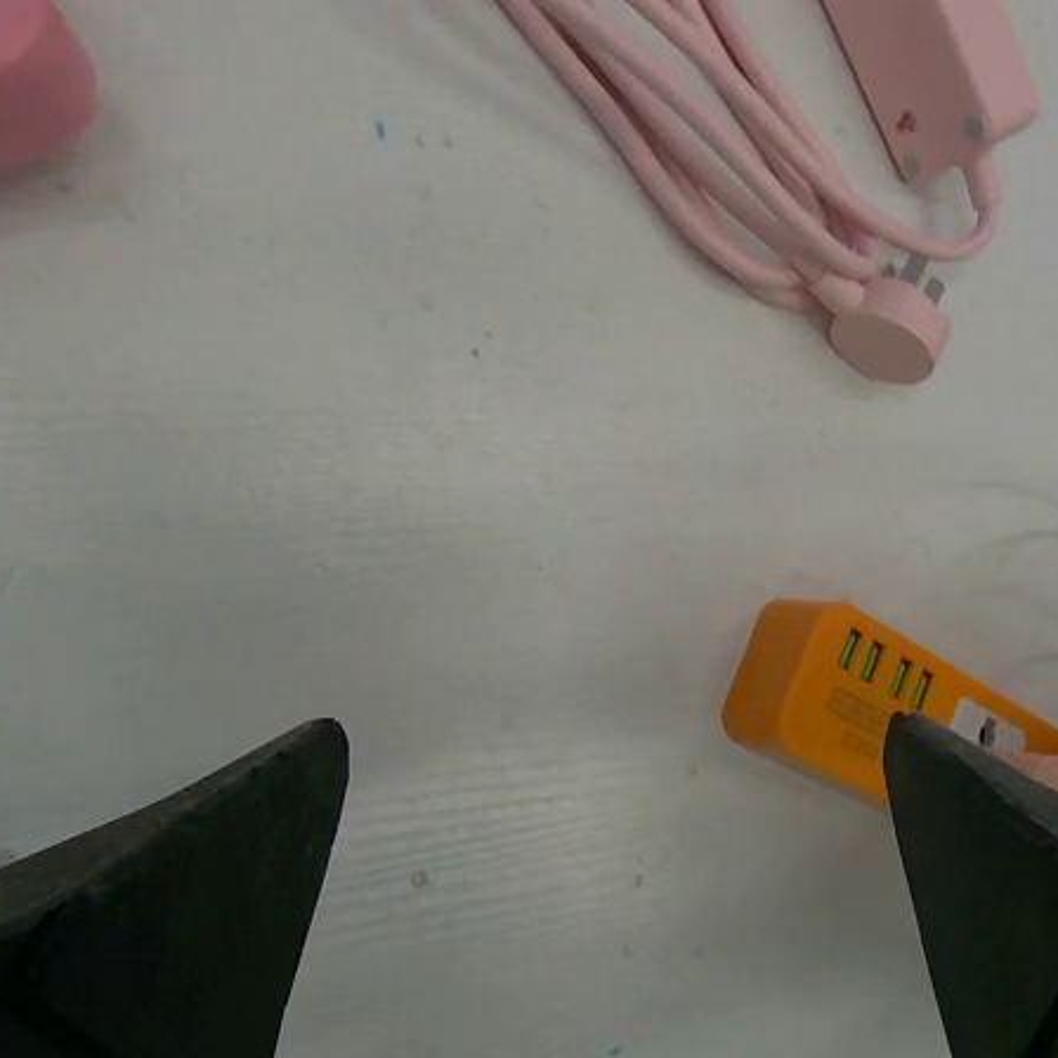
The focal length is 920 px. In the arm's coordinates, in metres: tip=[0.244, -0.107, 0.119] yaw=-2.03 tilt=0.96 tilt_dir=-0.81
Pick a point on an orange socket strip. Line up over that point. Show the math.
Orange socket strip: at (823, 683)
Spot straight below the gripper: (446, 679)
Gap right in the picture ~ 0.104 m
Gap up in the picture ~ -0.002 m
Picture right, in the arm's axes = (cos(yaw), sin(yaw)) = (cos(-2.03), sin(-2.03)) = (-0.443, -0.896)
Picture up, in the arm's axes = (-sin(yaw), cos(yaw)) = (0.896, -0.443)
Move = gap right * picture right + gap up * picture up = 0.104 * (-0.443, -0.896) + (-0.002) * (0.896, -0.443) = (-0.048, -0.092) m
Goal = tip + move = (0.244, -0.107) + (-0.048, -0.092) = (0.196, -0.199) m
Length of the move = sqrt((-0.048)**2 + (-0.092)**2) = 0.104 m
Lined up before moving (within 0.02 m)? 0.104 >= 0.02, so no
